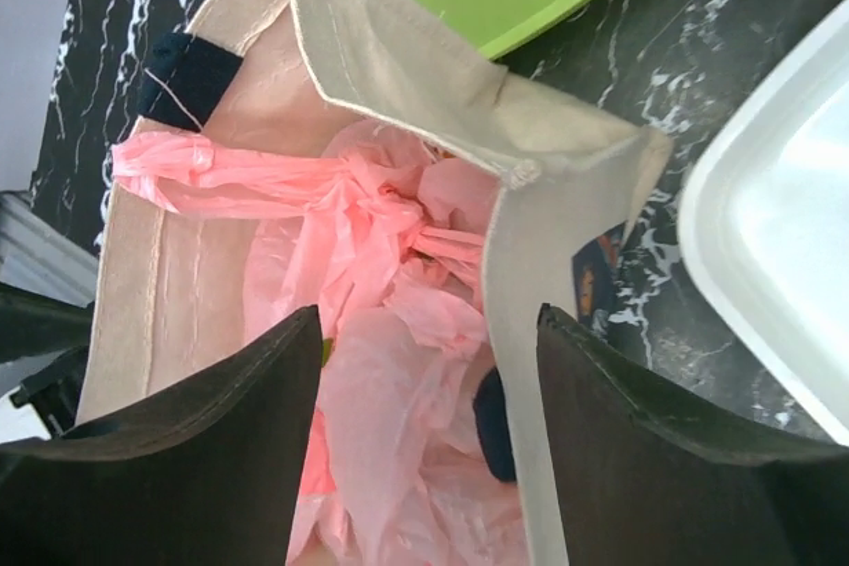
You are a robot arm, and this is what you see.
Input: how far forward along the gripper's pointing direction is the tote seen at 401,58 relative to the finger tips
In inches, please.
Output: 5.3 in
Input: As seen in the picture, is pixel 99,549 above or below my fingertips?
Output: below
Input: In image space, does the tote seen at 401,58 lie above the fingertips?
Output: yes
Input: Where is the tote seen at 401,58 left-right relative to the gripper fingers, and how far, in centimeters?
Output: left by 1.0 cm
